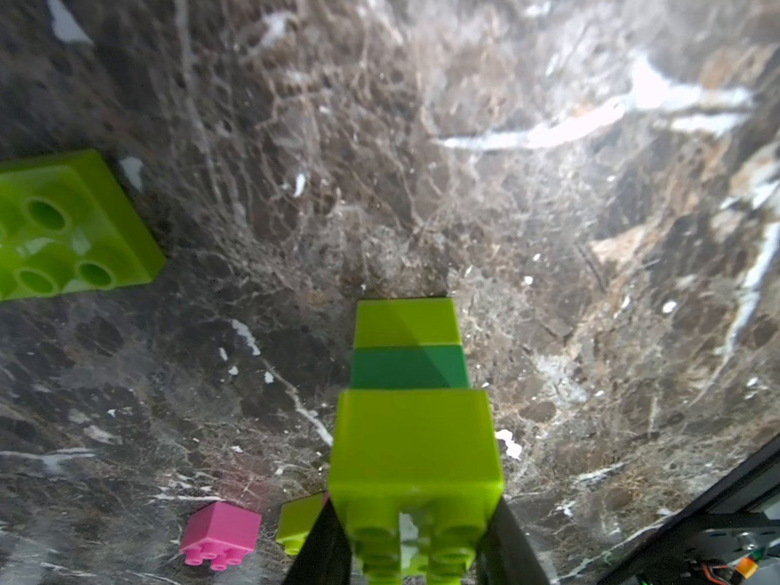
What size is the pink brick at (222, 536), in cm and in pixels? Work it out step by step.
Actual span ≈ 4.3 cm
Opposite edges: (186, 528), (255, 545)
Span in the image = sqrt((255 - 186)^2 + (545 - 528)^2) = 71 px
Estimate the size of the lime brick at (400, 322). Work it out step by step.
Actual span ≈ 3.1 cm
Opposite edges: (356, 324), (457, 321)
Span in the image = sqrt((457 - 356)^2 + (324 - 321)^2) = 101 px
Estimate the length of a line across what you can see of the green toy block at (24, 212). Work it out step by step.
Actual span ≈ 3.3 cm
Opposite edges: (18, 161), (35, 297)
Span in the image = sqrt((35 - 18)^2 + (297 - 161)^2) = 137 px
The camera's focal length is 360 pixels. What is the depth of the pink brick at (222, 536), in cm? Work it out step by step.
Depth = focal length * actual span / span in the image = 360 * 4.3 / 71 = 21.8 cm
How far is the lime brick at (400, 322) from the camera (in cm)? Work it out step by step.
Depth = focal length * actual span / span in the image = 360 * 3.1 / 101 = 11.0 cm
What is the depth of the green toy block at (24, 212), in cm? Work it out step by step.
Depth = focal length * actual span / span in the image = 360 * 3.3 / 137 = 8.7 cm
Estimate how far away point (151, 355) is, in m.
0.132
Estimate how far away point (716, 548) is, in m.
0.295
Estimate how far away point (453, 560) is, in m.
0.080
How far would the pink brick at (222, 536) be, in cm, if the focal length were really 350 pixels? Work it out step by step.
Depth = focal length * actual span / span in the image = 350 * 4.3 / 71 = 21.2 cm
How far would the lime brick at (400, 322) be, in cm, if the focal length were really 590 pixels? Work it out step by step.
Depth = focal length * actual span / span in the image = 590 * 3.1 / 101 = 18.1 cm
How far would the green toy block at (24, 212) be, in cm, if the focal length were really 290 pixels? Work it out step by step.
Depth = focal length * actual span / span in the image = 290 * 3.3 / 137 = 7.0 cm
